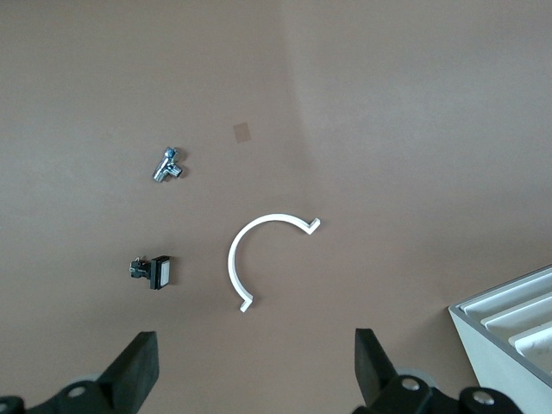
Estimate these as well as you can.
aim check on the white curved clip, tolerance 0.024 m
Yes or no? no
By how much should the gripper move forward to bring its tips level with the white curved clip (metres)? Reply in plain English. The forward offset of the white curved clip from the gripper's fingertips along the approach axis is 0.382 m.
